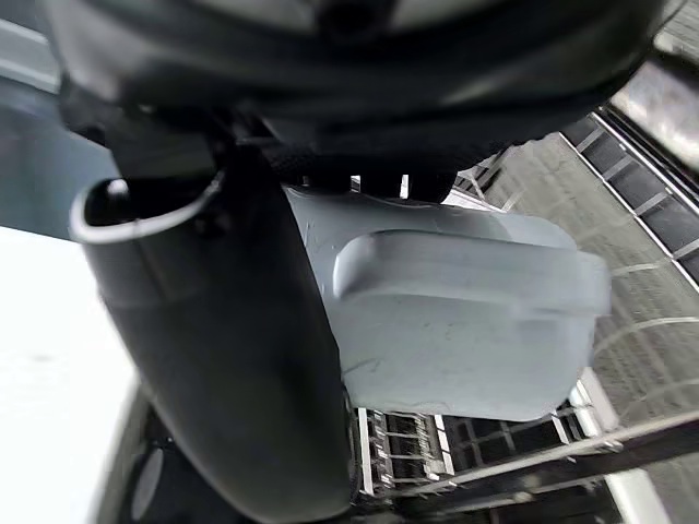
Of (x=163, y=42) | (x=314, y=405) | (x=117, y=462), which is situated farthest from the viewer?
(x=117, y=462)

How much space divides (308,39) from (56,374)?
288mm

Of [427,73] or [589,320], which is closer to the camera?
[427,73]

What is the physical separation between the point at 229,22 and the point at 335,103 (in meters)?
0.016

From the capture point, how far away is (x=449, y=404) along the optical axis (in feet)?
0.257

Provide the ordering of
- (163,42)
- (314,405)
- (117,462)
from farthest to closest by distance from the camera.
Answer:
1. (117,462)
2. (314,405)
3. (163,42)

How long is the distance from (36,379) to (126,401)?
0.056 metres

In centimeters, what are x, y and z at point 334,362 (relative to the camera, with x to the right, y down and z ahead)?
(-0.4, 1.9, 6.7)

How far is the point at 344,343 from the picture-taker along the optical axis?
0.069 meters

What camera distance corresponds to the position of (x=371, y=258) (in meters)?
0.064

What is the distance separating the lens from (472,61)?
1.70 inches

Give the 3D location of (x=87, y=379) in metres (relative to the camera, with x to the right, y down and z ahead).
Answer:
(-0.188, 0.078, 0.230)

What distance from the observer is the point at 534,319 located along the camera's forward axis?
71 millimetres

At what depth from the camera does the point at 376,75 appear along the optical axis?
0.043 meters

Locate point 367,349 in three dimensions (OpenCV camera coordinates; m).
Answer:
(0.003, 0.017, 0.070)

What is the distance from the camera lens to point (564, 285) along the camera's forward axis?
2.76 inches

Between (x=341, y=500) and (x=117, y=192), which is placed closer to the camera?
(x=117, y=192)

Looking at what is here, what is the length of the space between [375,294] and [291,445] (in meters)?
0.033

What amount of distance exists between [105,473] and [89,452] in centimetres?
1.7

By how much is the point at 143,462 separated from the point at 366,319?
0.265 metres

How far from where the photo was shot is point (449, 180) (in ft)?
0.337

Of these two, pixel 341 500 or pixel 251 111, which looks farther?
pixel 341 500

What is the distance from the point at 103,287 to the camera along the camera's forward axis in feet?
0.155
